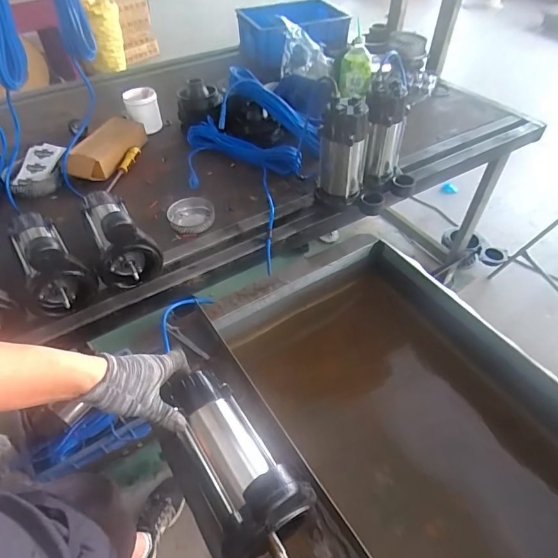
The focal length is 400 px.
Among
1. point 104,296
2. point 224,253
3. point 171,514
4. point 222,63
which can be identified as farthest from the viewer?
point 222,63

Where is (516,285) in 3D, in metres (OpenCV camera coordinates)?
(1.011, 0.026, 1.703)

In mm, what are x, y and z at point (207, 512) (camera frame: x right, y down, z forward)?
(-92, 299, 513)

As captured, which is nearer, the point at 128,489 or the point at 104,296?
the point at 104,296

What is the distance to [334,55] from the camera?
1.343 metres

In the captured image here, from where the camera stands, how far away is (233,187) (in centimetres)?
100.6

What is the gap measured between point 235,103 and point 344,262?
55.1cm

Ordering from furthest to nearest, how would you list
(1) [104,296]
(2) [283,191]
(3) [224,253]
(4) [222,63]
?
(4) [222,63] > (2) [283,191] > (3) [224,253] > (1) [104,296]

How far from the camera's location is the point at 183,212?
3.070 feet

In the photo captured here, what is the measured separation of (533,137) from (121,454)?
5.117 feet

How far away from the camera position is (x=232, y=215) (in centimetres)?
93.2

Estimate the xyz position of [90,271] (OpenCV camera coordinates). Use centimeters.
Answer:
(-34.6, -1.5, 73.2)

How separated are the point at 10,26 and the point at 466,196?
2.062 meters

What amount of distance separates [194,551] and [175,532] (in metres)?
0.084

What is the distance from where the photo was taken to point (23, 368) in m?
0.402

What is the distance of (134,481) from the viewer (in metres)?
1.280

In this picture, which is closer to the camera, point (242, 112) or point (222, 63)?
point (242, 112)

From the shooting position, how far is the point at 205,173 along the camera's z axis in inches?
40.97

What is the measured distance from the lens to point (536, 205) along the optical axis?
1.927 m

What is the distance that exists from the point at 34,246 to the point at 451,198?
2.052 metres

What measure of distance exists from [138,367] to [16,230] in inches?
20.09

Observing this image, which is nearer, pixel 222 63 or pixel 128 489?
pixel 128 489

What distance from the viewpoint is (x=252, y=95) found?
1.058 metres
